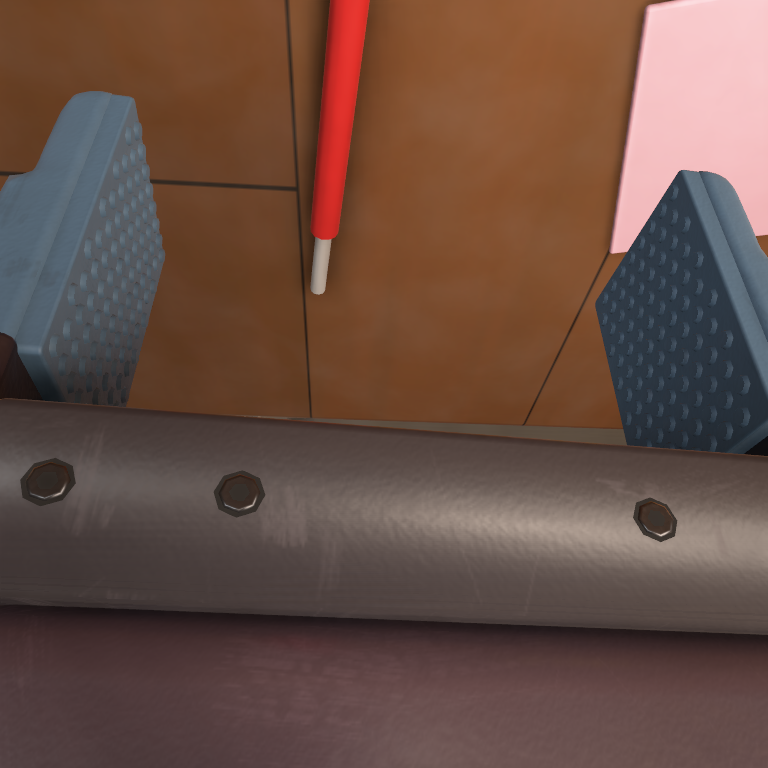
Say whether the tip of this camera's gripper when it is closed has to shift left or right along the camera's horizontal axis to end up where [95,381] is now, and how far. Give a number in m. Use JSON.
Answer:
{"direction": "left", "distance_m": 0.046}

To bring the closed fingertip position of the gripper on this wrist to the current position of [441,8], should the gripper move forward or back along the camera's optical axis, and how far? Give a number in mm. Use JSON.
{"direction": "forward", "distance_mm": 80}

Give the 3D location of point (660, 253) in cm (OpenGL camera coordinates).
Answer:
(5.1, 2.4, -12.0)

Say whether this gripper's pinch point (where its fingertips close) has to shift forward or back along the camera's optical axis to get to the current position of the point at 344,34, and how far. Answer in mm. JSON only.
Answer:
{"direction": "forward", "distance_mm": 75}

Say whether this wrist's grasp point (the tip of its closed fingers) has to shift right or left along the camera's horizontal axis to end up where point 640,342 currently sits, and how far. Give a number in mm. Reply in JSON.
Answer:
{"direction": "right", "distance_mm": 46}

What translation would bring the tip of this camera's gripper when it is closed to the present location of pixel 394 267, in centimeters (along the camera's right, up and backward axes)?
(0.1, 2.2, -17.8)

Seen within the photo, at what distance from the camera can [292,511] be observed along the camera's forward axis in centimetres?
6.3

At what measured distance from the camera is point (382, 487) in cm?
6.6

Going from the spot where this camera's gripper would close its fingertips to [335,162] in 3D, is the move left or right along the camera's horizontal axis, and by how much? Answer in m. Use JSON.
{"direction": "left", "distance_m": 0.022}

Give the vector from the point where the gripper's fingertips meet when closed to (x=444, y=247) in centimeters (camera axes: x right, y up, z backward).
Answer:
(2.4, 2.9, -16.8)

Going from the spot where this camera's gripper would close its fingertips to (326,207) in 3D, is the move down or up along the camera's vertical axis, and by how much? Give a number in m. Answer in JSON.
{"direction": "up", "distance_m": 0.038}

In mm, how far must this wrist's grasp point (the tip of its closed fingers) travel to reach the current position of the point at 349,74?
112

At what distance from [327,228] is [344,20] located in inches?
3.37

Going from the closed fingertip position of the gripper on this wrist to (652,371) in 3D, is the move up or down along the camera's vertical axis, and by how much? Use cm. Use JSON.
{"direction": "down", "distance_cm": 3.1}

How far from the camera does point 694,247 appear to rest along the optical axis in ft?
0.363

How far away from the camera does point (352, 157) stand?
0.254 m

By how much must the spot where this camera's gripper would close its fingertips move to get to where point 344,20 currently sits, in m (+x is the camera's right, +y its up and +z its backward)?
(-0.016, 0.078, -0.072)

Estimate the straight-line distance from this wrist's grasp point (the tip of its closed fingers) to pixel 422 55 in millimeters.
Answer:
122
